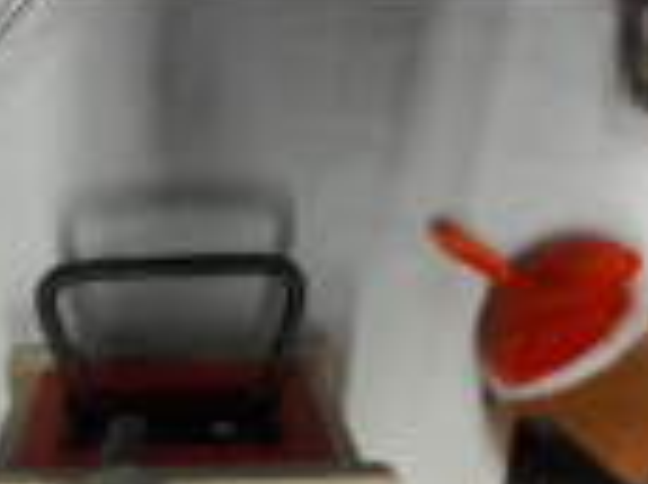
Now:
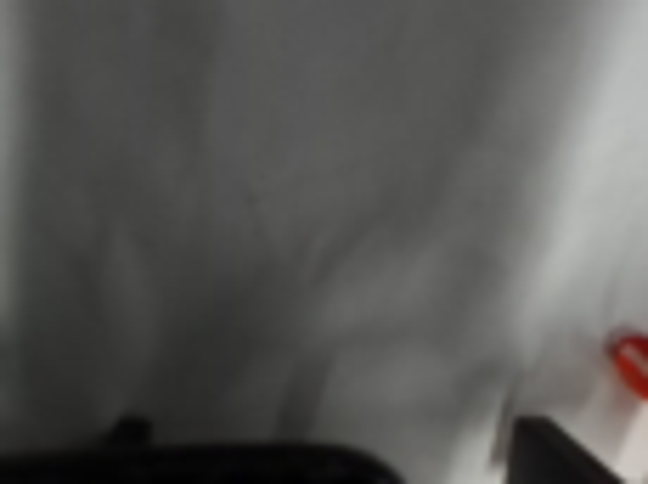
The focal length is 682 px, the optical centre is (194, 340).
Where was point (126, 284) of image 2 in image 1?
[181, 203]
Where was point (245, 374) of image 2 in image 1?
[239, 247]
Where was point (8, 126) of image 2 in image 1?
[129, 135]
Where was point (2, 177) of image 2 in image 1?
[127, 157]
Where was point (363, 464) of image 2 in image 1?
[277, 260]
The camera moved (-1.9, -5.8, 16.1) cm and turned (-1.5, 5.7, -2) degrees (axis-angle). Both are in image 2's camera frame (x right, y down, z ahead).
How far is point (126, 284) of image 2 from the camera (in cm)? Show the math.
In image 1: (181, 203)
Lens distortion: small
Without the rotation = (181, 203) rotated by (1.5, -5.7, 2) degrees = (118, 182)
Disparity in y = 182 - 284 = -102 px
Pixels from centre = 182 - 340 = -158 px
Depth = (focal length × move down - pixels from centre × move ahead) / disparity = (682 × (-5.8) - (-158) × 16.1) / (-102) = (-3955.6 - (-2543.8)) / (-102) = -1411.8 / (-102) = 13.8 cm
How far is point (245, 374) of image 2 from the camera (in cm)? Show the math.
In image 1: (239, 247)
Lens distortion: small
Without the rotation = (239, 247) rotated by (1.5, -5.7, 2) degrees = (175, 229)
Disparity in y = 229 - 374 = -145 px
Pixels from centre = 229 - 340 = -111 px
Depth = (focal length × move down - pixels from centre × move ahead) / disparity = (682 × (-5.8) - (-111) × 16.1) / (-145) = (-3955.6 - (-1787.1)) / (-145) = -2168.5 / (-145) = 15.0 cm
